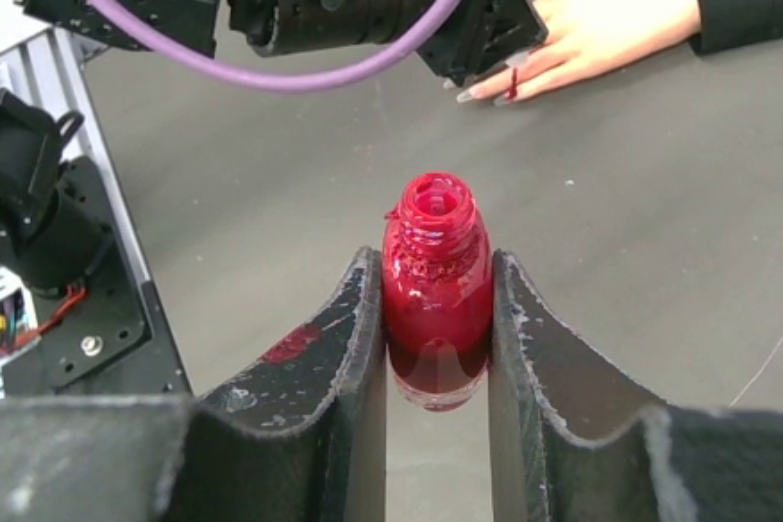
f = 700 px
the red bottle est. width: 0.019 metres
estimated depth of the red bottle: 0.117 metres
